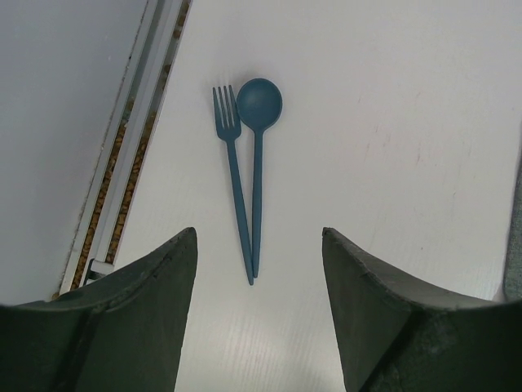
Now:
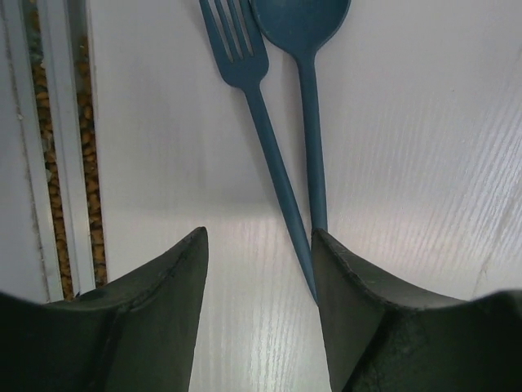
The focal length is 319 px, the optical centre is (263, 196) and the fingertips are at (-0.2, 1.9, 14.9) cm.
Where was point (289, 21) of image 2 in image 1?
[252, 114]
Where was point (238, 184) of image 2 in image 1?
[215, 199]
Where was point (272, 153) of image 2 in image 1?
[235, 179]
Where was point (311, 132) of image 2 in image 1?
[257, 171]
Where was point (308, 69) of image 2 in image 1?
[259, 138]
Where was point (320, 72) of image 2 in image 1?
[265, 141]
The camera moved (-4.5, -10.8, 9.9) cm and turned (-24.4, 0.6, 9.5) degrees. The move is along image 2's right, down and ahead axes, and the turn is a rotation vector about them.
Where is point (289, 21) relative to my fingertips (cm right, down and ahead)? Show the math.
In image 1: (252, 114)
Lens distortion: small
Corrected for the turn = (252, 114) rotated by (24.4, -0.6, -9.5) degrees = (216, -56)
Shift in y = -56 - 21 = -77 px
Pixels from centre = -56 - 196 = -252 px
Depth = (focal length * move down - pixels from centre * move ahead) / shift = (319 * (-10.8) - (-252) * 9.9) / (-77) = (-3445.2 - (-2494.8)) / (-77) = -950.4 / (-77) = 12.3 cm
Right of the camera = (x - centre x) * depth / focal length = (289 - 263) * 12.3 / 319 = 1.0 cm
Down from the camera = (y - centre y) * depth / focal length = (21 - 196) * 12.3 / 319 = -6.7 cm
From the fingertips = (right, down, depth) - fingertips = (1.0, -6.7, 12.3) - (-0.2, 1.9, 14.9) = (1.2, -8.6, -2.6) cm
Between the fingers? no
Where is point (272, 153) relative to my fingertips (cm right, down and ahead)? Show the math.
In image 1: (235, 179)
Lens distortion: small
Corrected for the turn = (235, 179) rotated by (24.4, -0.6, -9.5) degrees = (213, 37)
Shift in y = 37 - 153 = -116 px
Pixels from centre = 37 - 196 = -159 px
Depth = (focal length * move down - pixels from centre * move ahead) / shift = (319 * (-10.8) - (-159) * 9.9) / (-116) = (-3445.2 - (-1574.1)) / (-116) = -1871.1 / (-116) = 16.1 cm
Right of the camera = (x - centre x) * depth / focal length = (272 - 263) * 16.1 / 319 = 0.5 cm
Down from the camera = (y - centre y) * depth / focal length = (153 - 196) * 16.1 / 319 = -2.2 cm
From the fingertips = (right, down, depth) - fingertips = (0.5, -2.2, 16.1) - (-0.2, 1.9, 14.9) = (0.7, -4.1, 1.2) cm
Between the fingers? no
